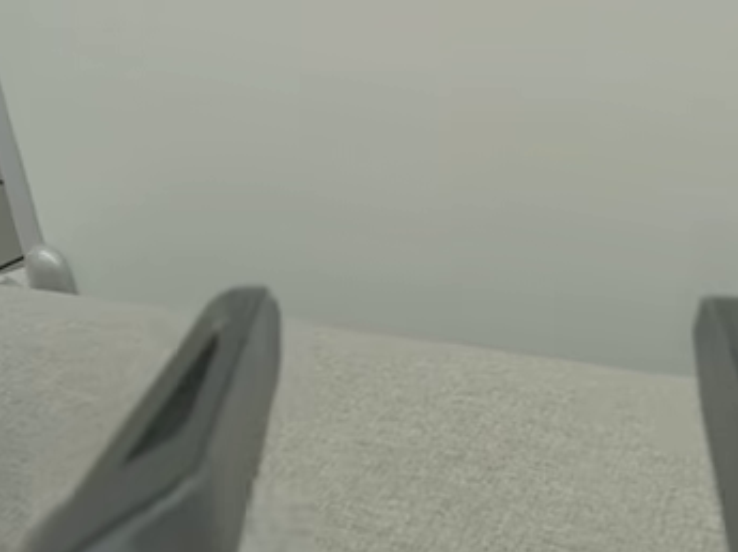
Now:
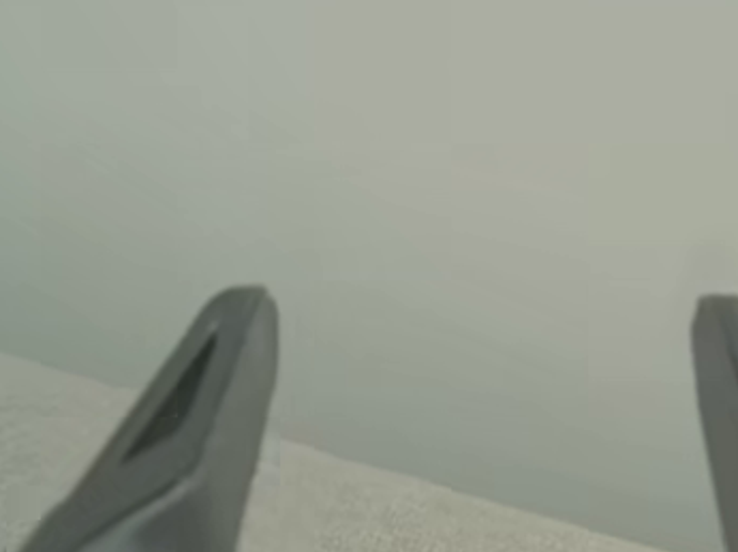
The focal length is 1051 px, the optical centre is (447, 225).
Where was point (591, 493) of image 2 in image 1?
out of view
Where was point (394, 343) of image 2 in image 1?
out of view
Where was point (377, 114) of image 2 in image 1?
out of view
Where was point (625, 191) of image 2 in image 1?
out of view
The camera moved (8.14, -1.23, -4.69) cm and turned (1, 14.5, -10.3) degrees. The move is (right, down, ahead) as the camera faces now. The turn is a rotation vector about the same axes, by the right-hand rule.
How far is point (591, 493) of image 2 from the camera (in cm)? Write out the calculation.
In image 1: out of view, so can't triangulate
Depth: about 64.1 cm
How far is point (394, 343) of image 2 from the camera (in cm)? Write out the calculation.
In image 1: out of view, so can't triangulate
Depth: about 64.8 cm
